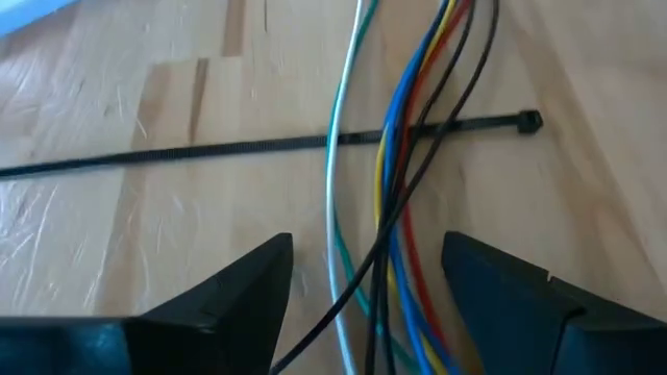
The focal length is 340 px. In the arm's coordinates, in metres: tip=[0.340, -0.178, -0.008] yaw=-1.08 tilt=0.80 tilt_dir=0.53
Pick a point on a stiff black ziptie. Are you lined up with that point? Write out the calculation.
Stiff black ziptie: at (526, 120)
Spot straight below the gripper: (367, 249)
Error right in the image ≈ 0.062 m
Error up in the image ≈ 0.048 m
Image right, in the arm's axes = (cos(yaw), sin(yaw)) = (cos(-1.08), sin(-1.08)) = (0.471, -0.882)
Image up, in the arm's axes = (-sin(yaw), cos(yaw)) = (0.882, 0.471)
Move = error right × image right + error up × image up = 0.062 × (0.471, -0.882) + 0.048 × (0.882, 0.471) = (0.072, -0.032) m
Target = tip + move = (0.340, -0.178) + (0.072, -0.032) = (0.412, -0.210) m
Distance to move = √(0.072² + (-0.032)²) = 0.079 m
Lined up (within 0.02 m)? 0.079 ≥ 0.02, so no
